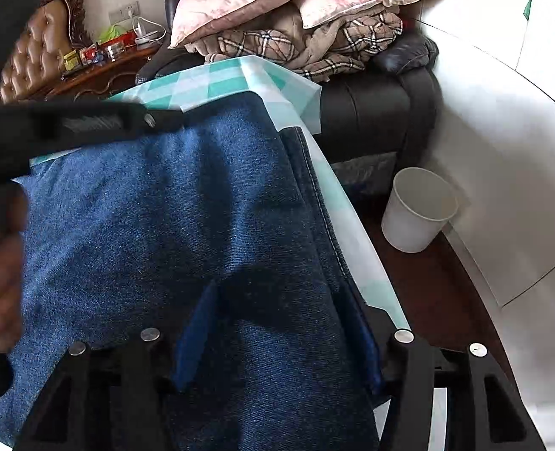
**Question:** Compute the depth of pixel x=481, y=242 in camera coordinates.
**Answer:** approx. 26.8 inches

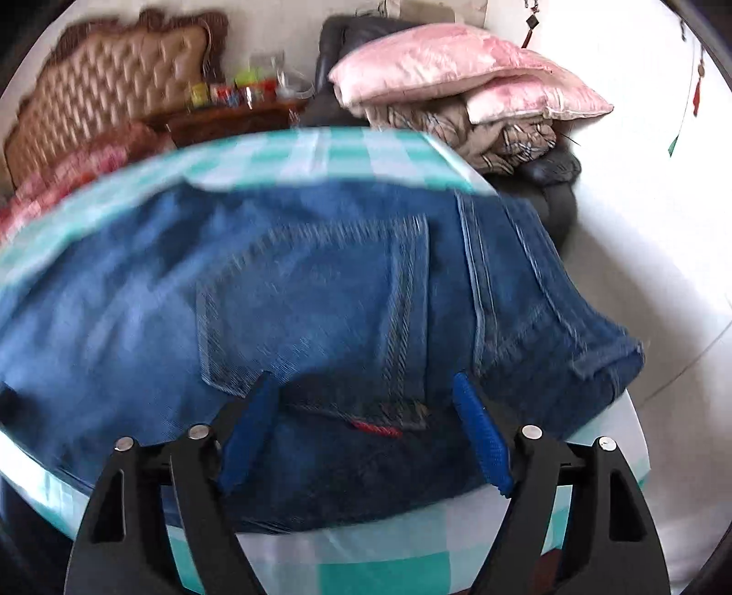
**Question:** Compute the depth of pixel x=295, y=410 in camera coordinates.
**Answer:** approx. 4.7 inches

